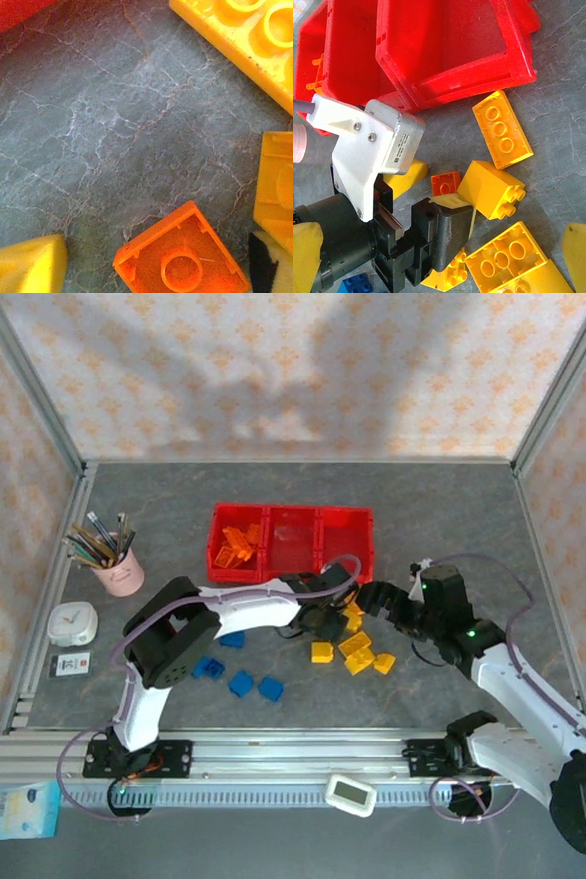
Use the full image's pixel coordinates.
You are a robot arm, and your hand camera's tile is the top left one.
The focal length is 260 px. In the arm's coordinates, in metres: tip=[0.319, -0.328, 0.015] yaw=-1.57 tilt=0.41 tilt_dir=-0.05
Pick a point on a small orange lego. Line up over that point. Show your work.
Small orange lego: at (181, 265)
Where the gripper would land: (154, 246)
Error right in the picture ≈ 0.009 m
Error up in the picture ≈ -0.003 m
Picture right, in the arm's axes = (cos(yaw), sin(yaw)) = (cos(-1.57), sin(-1.57)) = (0.001, -1.000)
Picture up, in the arm's axes = (-sin(yaw), cos(yaw)) = (1.000, 0.001)
Move = error right * picture right + error up * picture up = 0.009 * (0.001, -1.000) + (-0.003) * (1.000, 0.001) = (-0.003, -0.009) m
Target = tip + move = (0.319, -0.328) + (-0.003, -0.009) = (0.316, -0.337) m
Length of the move = sqrt((-0.003)^2 + (-0.009)^2) = 0.009 m
Lined up already (within 0.02 m)? 0.009 < 0.02, so yes
